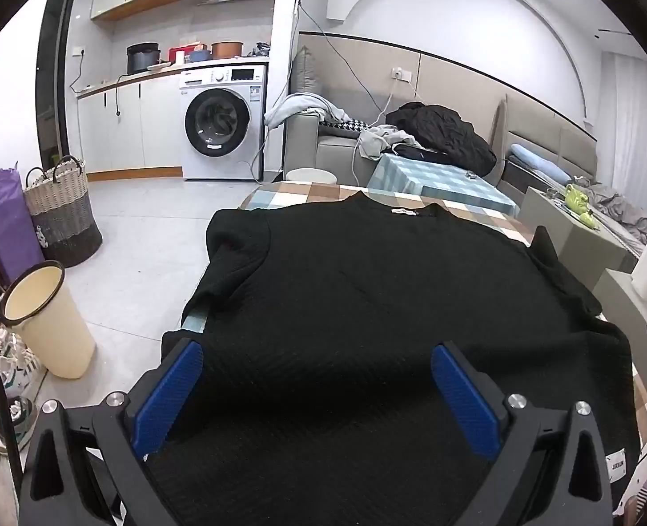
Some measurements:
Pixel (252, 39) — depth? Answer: 183.5 cm
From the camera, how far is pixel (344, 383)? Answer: 20.7 cm
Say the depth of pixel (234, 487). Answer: 14.5 cm
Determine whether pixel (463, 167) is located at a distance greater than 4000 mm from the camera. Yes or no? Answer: no
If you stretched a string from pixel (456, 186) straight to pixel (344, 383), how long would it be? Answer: 133.8 cm
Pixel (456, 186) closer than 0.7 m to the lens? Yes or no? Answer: no
